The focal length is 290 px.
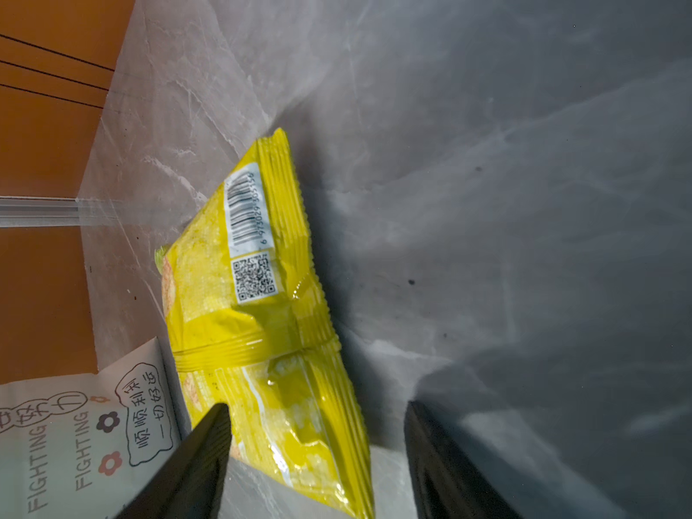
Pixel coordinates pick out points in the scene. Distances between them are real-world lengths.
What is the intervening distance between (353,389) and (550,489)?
0.180ft

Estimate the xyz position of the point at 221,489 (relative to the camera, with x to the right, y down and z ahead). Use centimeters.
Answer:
(-3.7, 6.3, 8.3)

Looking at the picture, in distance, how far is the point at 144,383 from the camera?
0.750 ft

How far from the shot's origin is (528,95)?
74 mm

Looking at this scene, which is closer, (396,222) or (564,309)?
(564,309)

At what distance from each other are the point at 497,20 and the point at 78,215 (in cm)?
77.2

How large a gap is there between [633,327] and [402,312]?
0.170 ft

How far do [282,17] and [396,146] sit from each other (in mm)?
85

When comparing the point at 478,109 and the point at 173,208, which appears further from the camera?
the point at 173,208

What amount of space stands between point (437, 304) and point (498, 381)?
24 millimetres

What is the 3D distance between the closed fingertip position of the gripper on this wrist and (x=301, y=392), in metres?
0.009

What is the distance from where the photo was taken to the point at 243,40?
0.471 ft

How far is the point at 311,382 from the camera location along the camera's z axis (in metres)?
0.102

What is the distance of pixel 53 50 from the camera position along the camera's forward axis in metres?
0.259

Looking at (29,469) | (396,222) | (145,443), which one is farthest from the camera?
(145,443)

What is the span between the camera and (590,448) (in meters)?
0.073

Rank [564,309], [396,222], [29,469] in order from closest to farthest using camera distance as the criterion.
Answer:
[564,309]
[396,222]
[29,469]

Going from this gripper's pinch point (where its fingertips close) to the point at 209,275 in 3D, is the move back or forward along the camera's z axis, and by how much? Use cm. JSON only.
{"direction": "forward", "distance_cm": 2.0}

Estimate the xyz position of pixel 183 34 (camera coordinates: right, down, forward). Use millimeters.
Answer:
(-112, -145, 186)

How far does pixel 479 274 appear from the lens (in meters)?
0.083

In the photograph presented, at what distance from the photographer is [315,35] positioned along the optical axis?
11.3 cm

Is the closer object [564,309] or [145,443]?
[564,309]

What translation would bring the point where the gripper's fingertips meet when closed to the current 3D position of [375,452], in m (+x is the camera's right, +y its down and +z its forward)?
(0.021, 0.019, 0.016)

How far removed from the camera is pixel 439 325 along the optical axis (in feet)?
0.300

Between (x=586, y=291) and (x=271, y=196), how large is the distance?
94mm

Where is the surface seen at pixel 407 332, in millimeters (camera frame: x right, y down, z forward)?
(19, 22, 98)

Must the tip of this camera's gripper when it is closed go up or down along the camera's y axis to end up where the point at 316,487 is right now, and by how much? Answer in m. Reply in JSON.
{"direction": "down", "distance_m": 0.024}
